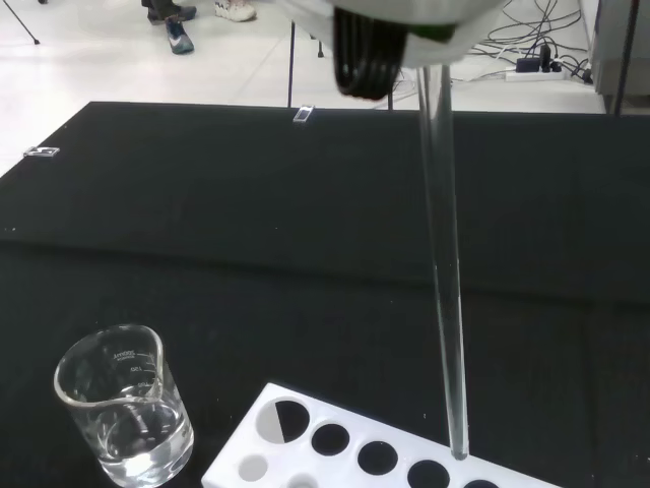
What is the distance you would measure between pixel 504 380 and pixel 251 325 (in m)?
0.22

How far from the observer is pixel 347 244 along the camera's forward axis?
625 mm

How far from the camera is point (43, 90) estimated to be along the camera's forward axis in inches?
114.32

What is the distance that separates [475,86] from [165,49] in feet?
5.20

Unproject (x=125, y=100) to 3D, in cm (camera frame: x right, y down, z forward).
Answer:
(-89.0, -63.8, 274.8)

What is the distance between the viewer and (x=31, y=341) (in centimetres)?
56.0

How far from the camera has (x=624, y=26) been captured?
2281 millimetres

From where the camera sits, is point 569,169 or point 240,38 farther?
point 240,38

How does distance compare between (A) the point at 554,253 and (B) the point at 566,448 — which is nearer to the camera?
(B) the point at 566,448

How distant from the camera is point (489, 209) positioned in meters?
0.65

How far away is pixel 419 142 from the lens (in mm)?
769

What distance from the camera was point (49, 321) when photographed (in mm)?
578

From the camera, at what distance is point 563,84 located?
260.8 centimetres

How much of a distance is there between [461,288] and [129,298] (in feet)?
1.02

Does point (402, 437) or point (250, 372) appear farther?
point (250, 372)

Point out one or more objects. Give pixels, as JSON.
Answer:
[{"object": "glass rod", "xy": [444, 305]}]

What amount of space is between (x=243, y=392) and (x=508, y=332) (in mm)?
221

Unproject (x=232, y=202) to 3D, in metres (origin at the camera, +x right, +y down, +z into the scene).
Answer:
(-0.109, -0.048, 0.704)
